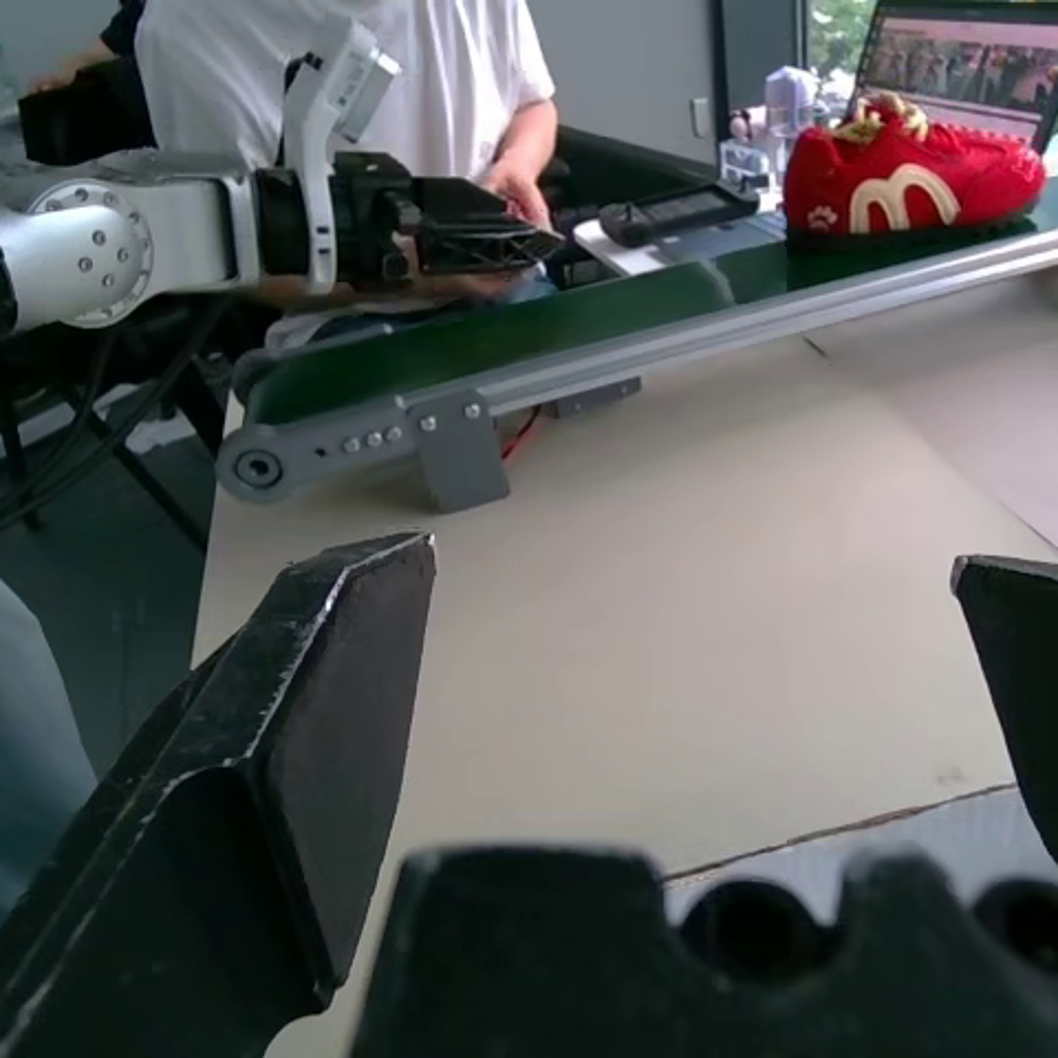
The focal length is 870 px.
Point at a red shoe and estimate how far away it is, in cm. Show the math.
Position in the image: (873, 177)
Edges: (785, 180), (1030, 148)
Apparent span = sqrt((1030 - 785)**2 + (180 - 148)**2) = 247 px
True span ~ 13.9 cm
Distance = focal length * true span / apparent span = 870 * 13.9 / 247 = 49.0 cm
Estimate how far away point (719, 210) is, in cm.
91.6
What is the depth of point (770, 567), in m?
0.39
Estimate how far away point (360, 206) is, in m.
0.42
